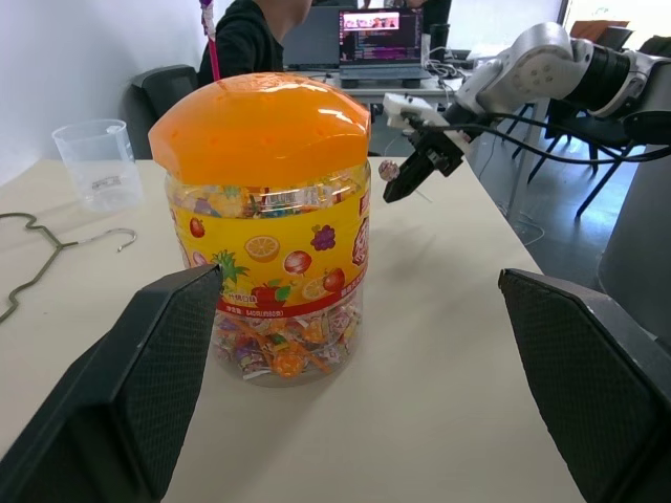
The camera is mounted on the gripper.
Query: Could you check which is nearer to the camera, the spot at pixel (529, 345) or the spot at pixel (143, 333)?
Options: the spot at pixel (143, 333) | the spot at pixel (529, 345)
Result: the spot at pixel (143, 333)
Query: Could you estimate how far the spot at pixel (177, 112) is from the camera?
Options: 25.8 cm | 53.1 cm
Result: 25.8 cm
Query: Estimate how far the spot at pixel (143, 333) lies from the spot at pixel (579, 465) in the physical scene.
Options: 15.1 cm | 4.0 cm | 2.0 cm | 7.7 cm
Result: 7.7 cm
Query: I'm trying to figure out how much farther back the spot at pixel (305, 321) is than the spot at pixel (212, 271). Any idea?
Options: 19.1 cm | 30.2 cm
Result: 19.1 cm
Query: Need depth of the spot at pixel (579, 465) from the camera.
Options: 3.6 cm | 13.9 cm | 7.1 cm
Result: 7.1 cm
